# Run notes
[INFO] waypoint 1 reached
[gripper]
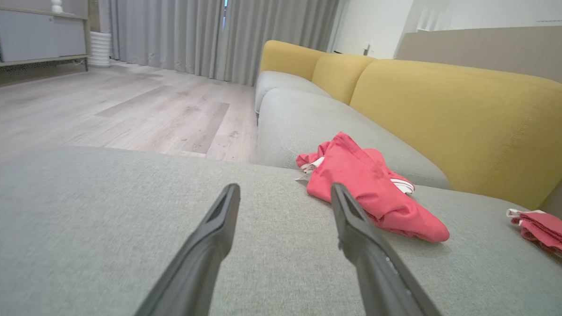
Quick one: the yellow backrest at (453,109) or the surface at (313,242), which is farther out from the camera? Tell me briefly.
Looks like the yellow backrest at (453,109).
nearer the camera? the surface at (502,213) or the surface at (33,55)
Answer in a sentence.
I'd say the surface at (502,213).
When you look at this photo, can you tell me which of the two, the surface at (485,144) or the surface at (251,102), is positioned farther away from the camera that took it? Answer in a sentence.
The surface at (251,102) is more distant.
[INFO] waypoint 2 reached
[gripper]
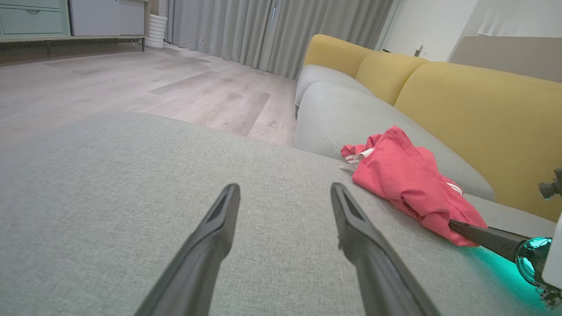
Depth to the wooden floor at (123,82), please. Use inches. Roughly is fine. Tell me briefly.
Roughly 61 inches.
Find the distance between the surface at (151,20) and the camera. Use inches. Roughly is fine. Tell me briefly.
Estimated at 102 inches.
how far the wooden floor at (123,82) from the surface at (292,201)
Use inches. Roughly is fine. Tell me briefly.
Around 70 inches, point to point.
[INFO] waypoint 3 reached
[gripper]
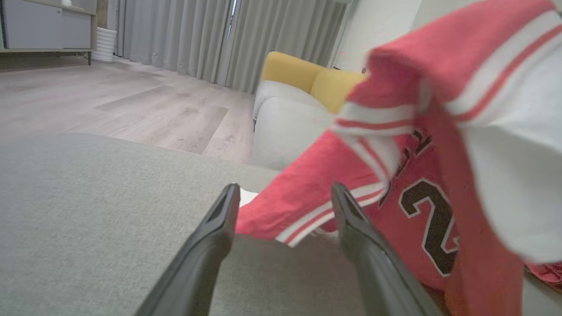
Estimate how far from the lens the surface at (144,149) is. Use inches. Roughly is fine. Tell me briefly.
Depth: 16 inches.
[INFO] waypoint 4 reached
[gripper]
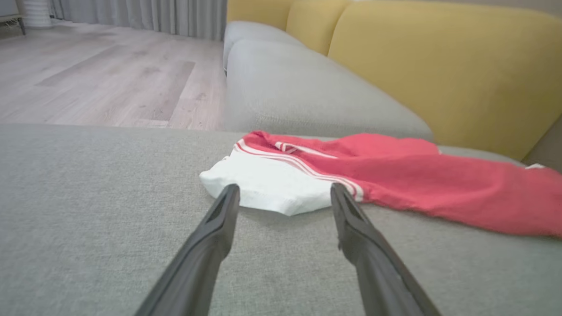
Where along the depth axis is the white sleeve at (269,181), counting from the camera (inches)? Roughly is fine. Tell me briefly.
Roughly 8 inches from the viewpoint.
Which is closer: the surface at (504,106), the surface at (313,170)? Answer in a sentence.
The surface at (313,170) is the nearer one.
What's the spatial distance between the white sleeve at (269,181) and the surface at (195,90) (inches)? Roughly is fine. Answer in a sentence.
It's about 57 inches.
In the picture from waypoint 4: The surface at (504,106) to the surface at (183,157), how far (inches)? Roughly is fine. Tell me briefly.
Somewhere around 30 inches.
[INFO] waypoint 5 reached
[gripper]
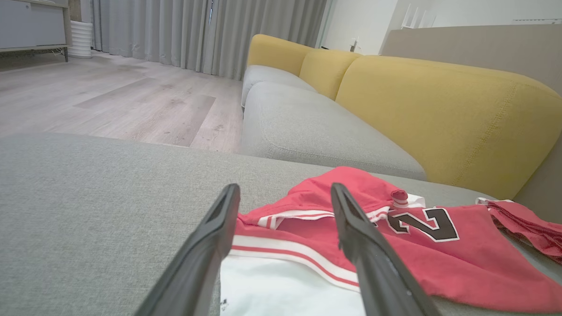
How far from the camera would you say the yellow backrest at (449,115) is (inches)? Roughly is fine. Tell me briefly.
Around 29 inches.
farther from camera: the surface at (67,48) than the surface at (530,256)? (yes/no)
yes
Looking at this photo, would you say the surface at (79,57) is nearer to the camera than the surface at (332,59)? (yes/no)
no
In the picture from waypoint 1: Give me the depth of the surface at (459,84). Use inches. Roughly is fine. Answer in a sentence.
The surface at (459,84) sits about 32 inches away.
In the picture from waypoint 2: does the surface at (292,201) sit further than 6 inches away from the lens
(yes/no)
yes
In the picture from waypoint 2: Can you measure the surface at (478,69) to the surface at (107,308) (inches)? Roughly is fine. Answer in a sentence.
They're about 56 inches apart.
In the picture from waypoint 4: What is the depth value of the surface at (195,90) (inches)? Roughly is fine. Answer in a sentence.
The camera is 58 inches from the surface at (195,90).
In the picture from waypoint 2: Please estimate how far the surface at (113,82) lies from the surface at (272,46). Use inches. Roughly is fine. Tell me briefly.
Somewhere around 94 inches.
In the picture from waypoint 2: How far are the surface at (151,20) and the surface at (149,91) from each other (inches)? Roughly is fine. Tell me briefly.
Approximately 64 inches.
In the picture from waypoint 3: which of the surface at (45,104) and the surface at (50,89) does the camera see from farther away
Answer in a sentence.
I'd go with the surface at (50,89).
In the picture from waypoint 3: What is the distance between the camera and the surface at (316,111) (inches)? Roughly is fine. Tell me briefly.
53 inches or so.
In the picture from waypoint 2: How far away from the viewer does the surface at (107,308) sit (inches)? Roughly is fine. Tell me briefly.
Close to 5 inches.
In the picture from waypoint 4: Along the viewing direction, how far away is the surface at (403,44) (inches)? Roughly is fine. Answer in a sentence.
I'd estimate 34 inches.
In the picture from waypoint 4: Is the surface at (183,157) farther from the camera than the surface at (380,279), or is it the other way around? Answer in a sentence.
The surface at (183,157) lies farther out.
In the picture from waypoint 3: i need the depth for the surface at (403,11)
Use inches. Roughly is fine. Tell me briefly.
Estimated at 73 inches.
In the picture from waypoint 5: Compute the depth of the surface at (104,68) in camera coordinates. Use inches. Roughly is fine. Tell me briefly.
Maybe 90 inches.
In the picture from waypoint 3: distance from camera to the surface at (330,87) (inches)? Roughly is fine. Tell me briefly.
Depth: 84 inches.
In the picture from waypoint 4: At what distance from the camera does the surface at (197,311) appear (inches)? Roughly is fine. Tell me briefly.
2 inches from the camera.
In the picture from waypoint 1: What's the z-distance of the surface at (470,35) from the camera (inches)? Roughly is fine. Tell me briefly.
About 45 inches from the camera.
